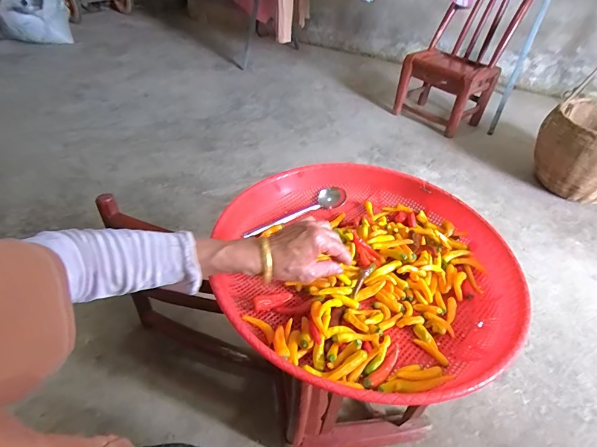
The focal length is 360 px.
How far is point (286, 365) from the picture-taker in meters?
0.394

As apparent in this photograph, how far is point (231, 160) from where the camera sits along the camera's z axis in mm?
1601

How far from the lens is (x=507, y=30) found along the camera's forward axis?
1.670 m

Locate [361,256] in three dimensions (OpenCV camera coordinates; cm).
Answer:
(10.4, 5.4, 58.3)

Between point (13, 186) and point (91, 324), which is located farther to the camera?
point (13, 186)

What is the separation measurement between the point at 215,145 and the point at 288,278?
1381 mm

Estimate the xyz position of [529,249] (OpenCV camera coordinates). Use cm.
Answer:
(79.4, 9.0, 122.0)

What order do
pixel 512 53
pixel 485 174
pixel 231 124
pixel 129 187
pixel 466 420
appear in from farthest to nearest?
1. pixel 512 53
2. pixel 231 124
3. pixel 485 174
4. pixel 129 187
5. pixel 466 420

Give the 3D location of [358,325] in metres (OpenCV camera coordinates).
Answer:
(0.082, 0.141, 0.488)

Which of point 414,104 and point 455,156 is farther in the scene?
point 414,104

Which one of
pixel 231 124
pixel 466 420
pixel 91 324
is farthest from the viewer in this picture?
pixel 231 124

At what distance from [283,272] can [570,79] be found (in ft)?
8.827

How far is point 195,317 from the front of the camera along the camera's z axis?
1.025 m

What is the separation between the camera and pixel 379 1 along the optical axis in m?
2.349

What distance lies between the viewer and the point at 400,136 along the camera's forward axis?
1.792 meters

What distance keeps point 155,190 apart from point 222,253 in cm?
114.3

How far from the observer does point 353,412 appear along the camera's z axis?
791 mm

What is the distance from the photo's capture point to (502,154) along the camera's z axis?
1.846 meters

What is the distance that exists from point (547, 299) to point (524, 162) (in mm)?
999

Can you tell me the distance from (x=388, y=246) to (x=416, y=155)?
1203 millimetres

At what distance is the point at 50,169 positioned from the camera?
163.2cm

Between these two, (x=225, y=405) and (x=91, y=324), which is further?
(x=91, y=324)

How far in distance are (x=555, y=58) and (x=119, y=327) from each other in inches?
108.93
